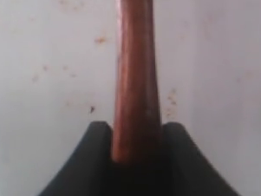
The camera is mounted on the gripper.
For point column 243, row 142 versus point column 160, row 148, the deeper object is point column 243, row 142.
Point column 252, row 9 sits 0.138 metres from the camera.
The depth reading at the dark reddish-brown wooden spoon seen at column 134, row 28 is 0.098 metres.
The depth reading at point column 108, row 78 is 0.151 metres.
